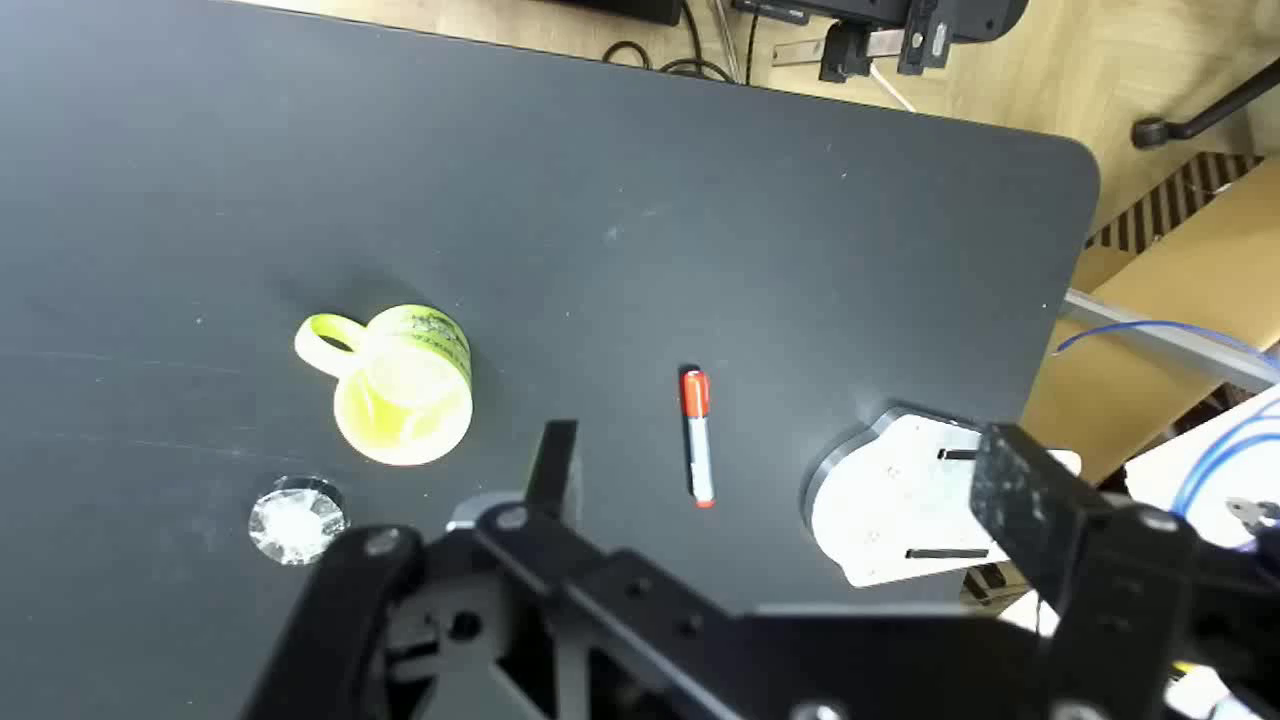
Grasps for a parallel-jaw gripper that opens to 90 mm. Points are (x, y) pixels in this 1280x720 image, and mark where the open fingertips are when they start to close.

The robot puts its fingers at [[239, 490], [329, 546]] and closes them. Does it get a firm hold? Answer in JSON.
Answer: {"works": true}

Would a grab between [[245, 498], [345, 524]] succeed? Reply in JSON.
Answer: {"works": true}

